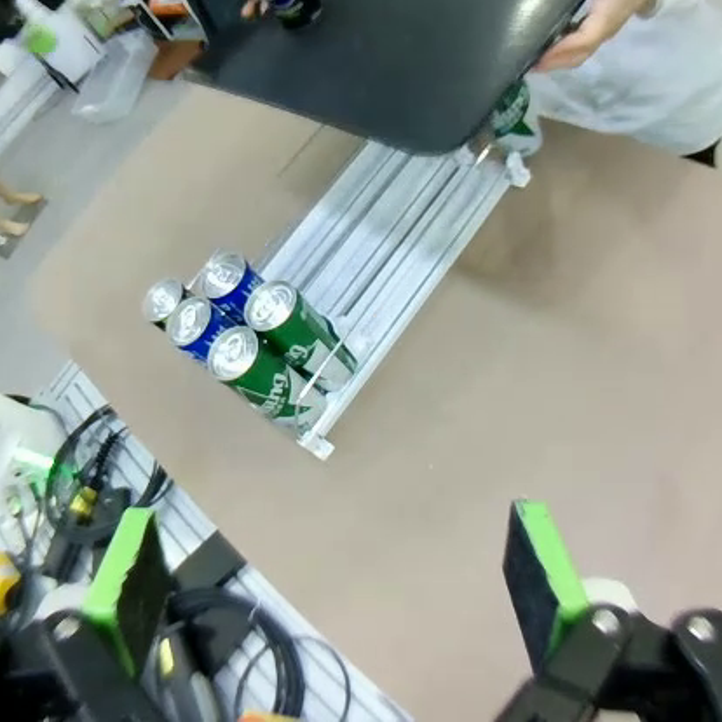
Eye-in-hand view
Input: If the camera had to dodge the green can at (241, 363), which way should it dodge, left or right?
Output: Right
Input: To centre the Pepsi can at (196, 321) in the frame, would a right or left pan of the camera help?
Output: Left
